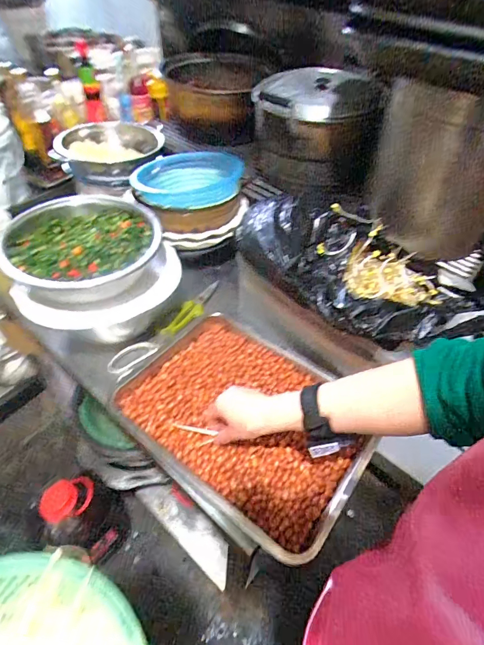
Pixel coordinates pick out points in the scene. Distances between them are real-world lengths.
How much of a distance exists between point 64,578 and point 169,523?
0.89 meters

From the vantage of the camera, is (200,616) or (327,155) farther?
(200,616)

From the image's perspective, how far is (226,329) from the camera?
744mm

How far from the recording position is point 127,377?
0.65 meters

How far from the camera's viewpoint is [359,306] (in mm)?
514

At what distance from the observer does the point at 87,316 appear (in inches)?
25.93

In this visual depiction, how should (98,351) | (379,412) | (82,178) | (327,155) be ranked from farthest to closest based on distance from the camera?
(82,178) > (327,155) > (98,351) > (379,412)

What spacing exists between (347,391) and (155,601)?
1.06m

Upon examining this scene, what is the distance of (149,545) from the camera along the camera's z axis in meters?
1.16

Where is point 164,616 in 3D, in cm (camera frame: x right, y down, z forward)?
(-22.7, 86.4, 108.7)

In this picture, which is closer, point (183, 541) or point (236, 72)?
point (183, 541)

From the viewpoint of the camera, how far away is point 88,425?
3.450 ft

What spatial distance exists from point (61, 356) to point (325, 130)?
69.8 centimetres

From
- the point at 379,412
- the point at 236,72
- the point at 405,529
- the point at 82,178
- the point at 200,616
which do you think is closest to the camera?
the point at 405,529

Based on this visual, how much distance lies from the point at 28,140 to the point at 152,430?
3.129 ft

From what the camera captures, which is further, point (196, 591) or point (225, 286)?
point (196, 591)

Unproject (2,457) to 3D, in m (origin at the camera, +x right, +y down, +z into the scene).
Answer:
(-0.880, 0.496, 1.359)

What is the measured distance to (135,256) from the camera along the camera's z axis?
0.65 m

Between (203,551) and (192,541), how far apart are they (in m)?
0.04

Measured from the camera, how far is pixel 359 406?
44.0cm

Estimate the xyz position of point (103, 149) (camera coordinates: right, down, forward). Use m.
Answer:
(-0.377, -0.470, 1.007)

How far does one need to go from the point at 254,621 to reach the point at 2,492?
99.9 cm

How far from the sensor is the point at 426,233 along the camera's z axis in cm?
74.9
